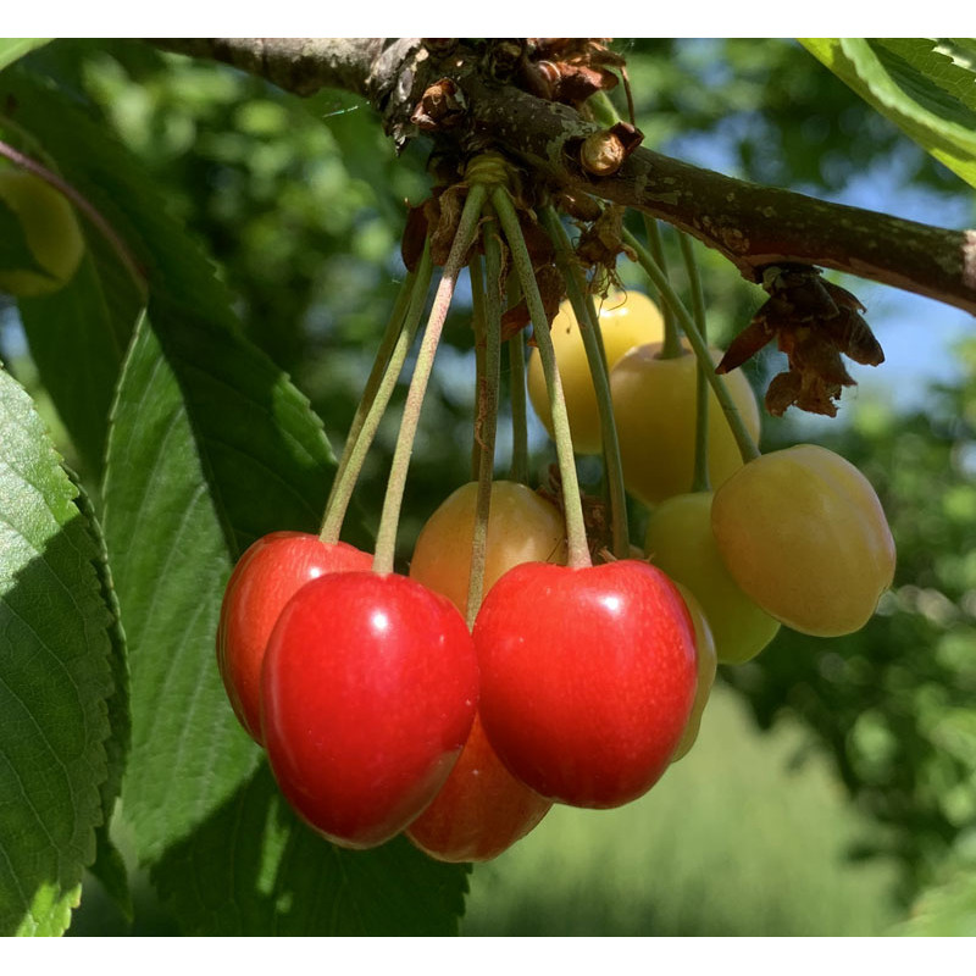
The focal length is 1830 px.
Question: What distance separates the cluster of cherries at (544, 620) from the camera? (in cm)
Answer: 16.6 centimetres

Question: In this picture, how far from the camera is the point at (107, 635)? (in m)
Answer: 0.197 metres

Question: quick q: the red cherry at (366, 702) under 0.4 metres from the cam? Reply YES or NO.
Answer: YES

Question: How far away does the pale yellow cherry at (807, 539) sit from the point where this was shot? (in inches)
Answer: 7.3 inches

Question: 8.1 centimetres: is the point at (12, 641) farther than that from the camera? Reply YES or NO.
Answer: YES

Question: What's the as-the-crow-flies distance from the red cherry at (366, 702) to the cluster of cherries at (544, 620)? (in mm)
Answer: 18 millimetres

